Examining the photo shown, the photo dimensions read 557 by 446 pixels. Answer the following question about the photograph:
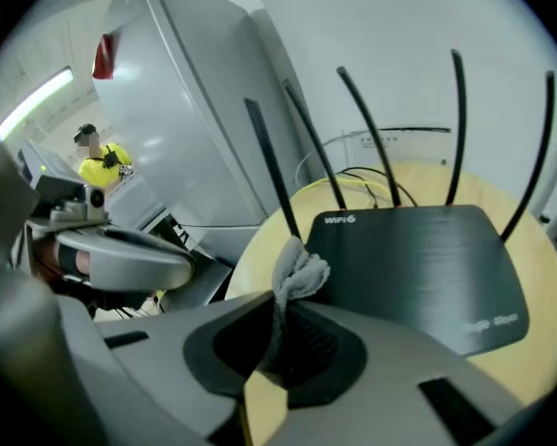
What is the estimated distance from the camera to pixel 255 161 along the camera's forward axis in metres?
0.384

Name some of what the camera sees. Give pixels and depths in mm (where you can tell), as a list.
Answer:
- cloth [295, 269]: 111 mm
- router [426, 262]

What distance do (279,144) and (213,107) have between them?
306 millimetres

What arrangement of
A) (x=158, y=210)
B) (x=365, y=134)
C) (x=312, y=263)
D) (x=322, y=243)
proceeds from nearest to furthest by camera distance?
(x=312, y=263) → (x=322, y=243) → (x=365, y=134) → (x=158, y=210)

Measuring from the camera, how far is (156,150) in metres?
0.326

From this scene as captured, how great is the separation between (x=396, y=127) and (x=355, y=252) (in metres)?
0.399

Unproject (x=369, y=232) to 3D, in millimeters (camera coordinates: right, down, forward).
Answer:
(109, 12, 158)

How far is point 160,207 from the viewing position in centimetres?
66.9

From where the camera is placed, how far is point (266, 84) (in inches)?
16.92

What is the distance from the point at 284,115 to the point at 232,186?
465mm

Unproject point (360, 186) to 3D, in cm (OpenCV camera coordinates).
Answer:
(18.5, -8.1, 29.6)

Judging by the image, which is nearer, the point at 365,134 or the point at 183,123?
the point at 183,123

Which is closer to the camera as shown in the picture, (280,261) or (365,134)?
(280,261)

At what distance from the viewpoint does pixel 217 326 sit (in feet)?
0.175

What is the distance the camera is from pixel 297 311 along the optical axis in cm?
8.8

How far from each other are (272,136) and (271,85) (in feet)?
0.830

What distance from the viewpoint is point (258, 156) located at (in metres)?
0.394

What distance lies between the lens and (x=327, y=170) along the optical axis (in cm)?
18.0
